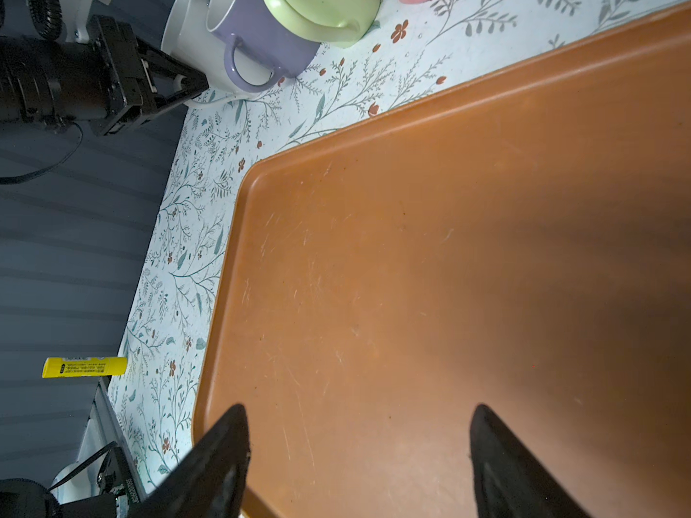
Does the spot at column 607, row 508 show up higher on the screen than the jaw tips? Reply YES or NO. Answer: NO
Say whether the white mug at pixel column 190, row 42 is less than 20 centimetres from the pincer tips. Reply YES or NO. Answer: NO
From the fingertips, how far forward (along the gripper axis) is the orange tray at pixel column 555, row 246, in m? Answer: 0.065 metres
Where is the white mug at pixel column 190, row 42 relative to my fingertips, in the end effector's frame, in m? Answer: 0.163 metres left, 0.103 metres up and 0.311 metres forward
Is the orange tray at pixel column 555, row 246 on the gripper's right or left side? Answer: Right
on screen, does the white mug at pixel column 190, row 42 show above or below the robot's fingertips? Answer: Above
